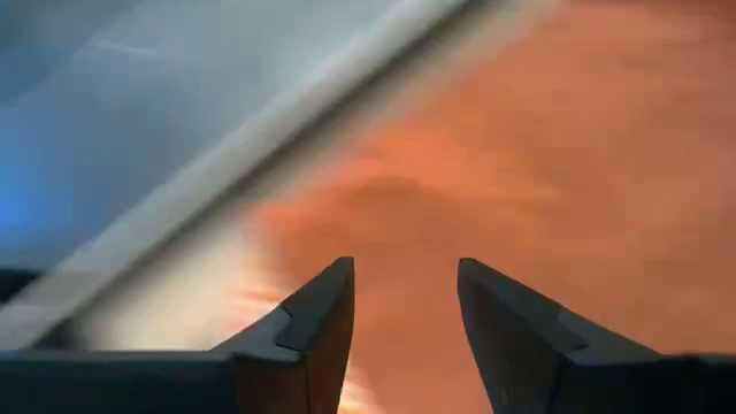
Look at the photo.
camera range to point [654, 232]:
286 mm
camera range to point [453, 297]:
281 mm
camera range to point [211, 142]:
320 mm
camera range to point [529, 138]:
310 mm
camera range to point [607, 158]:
302 mm
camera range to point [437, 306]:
284 mm
